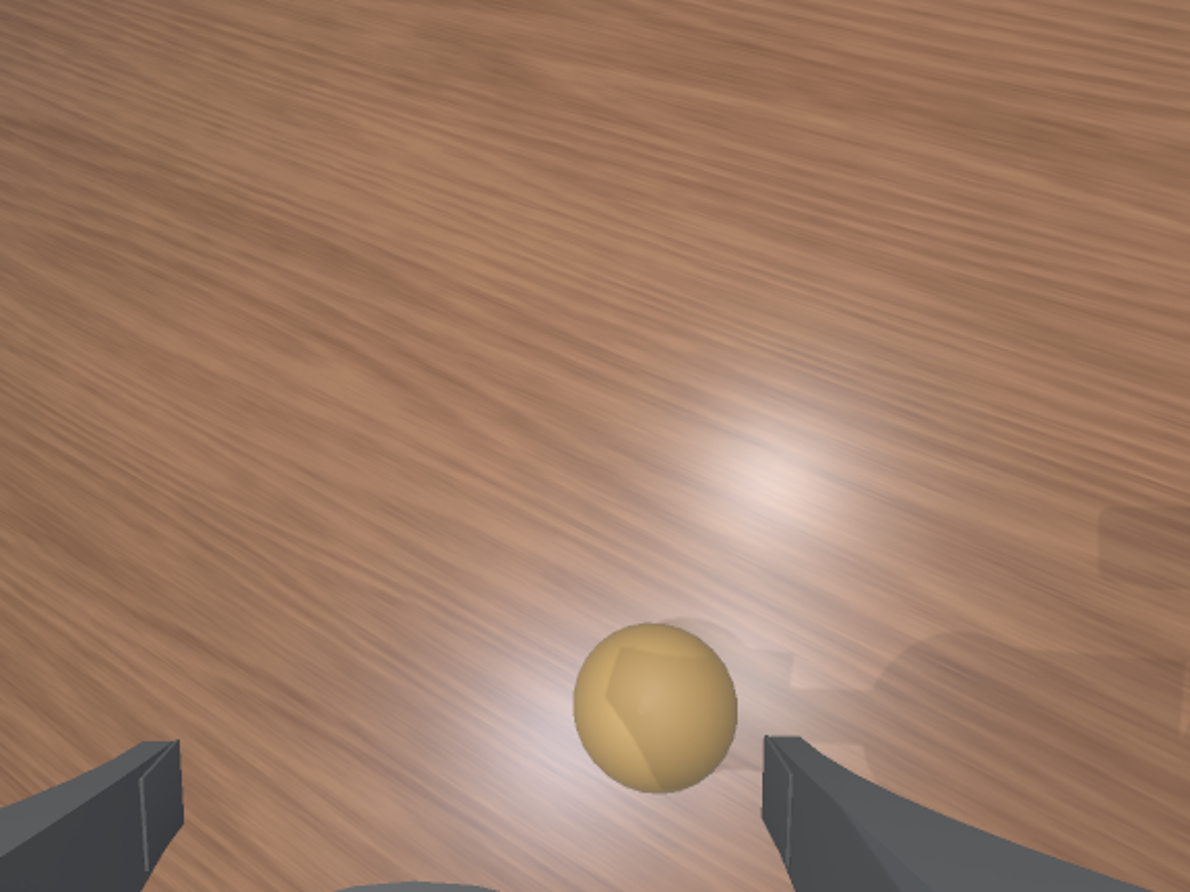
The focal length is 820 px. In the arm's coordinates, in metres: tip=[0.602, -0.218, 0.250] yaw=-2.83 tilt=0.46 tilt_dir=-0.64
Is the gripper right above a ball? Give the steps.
Ball: pixel (655, 709)
Going straight down, the gripper lands at: (625, 724)
Gap right in the picture ≈ 0.012 m
Gap up in the picture ≈ 0.006 m
Picture right, in the arm's axes = (cos(yaw), sin(yaw)) = (cos(-2.83), sin(-2.83)) = (-0.952, -0.307)
Picture up, in the arm's axes = (-sin(yaw), cos(yaw)) = (0.307, -0.952)
Move = gap right × picture right + gap up × picture up = 0.012 × (-0.952, -0.307) + 0.006 × (0.307, -0.952) = (-0.010, -0.009) m
Goal = tip + move = (0.602, -0.218) + (-0.010, -0.009) = (0.592, -0.227) m
Length of the move = √((-0.010)² + (-0.009)²) = 0.013 m
Lined up (within 0.02 m)? 0.013 < 0.02, so yes
